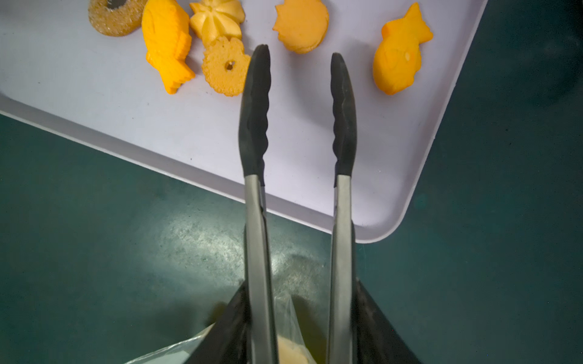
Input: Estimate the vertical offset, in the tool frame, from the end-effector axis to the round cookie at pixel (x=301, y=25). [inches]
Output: It's 4.6 inches up in the gripper's frame.
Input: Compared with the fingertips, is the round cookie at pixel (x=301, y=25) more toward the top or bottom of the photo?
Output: The round cookie at pixel (x=301, y=25) is closer to the top edge than the fingertips.
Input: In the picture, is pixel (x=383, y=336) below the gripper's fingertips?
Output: Yes.
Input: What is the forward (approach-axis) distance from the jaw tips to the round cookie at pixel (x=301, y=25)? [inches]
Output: Estimated 5.1 inches.
